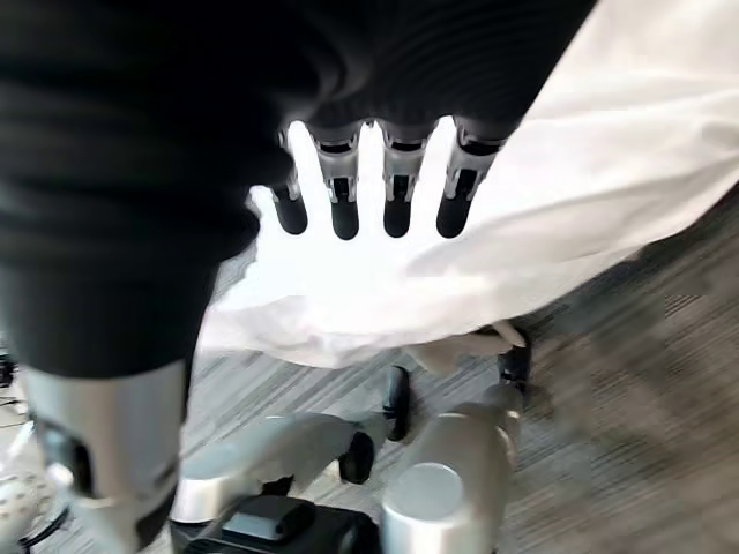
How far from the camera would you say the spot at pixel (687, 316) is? 27.3 inches.
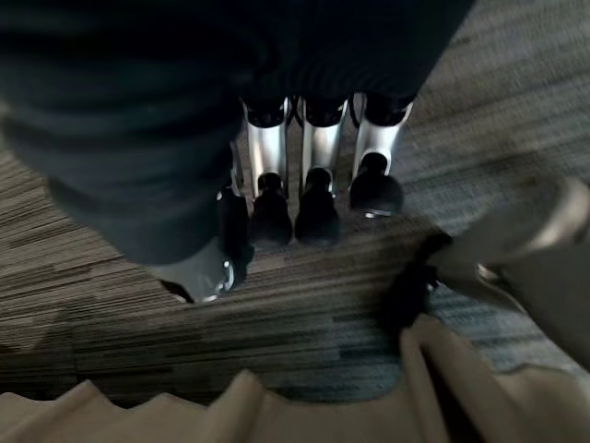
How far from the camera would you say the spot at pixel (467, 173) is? 20.2 inches.
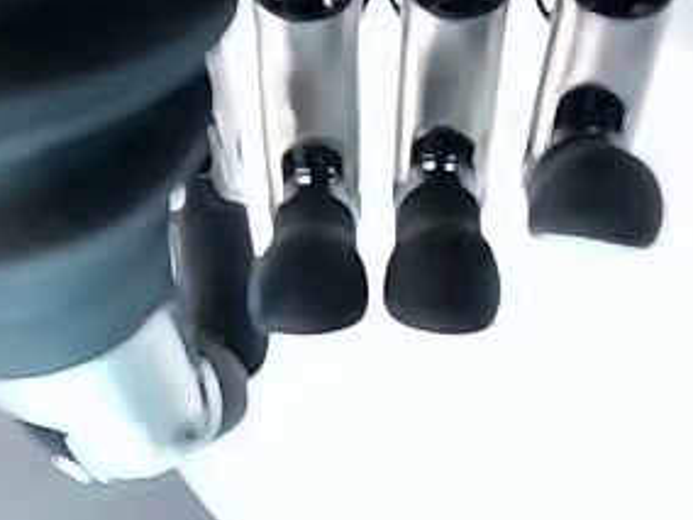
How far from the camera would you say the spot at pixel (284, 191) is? 5.6 inches.
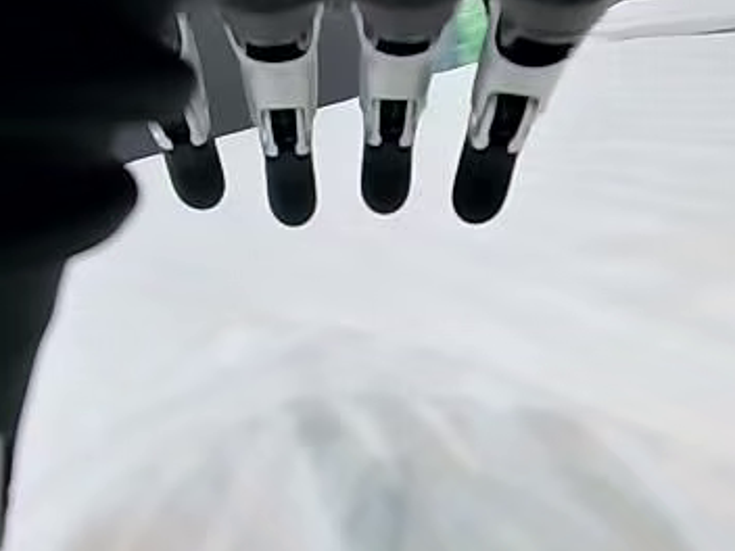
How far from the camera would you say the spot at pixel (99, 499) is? 7.6 inches.
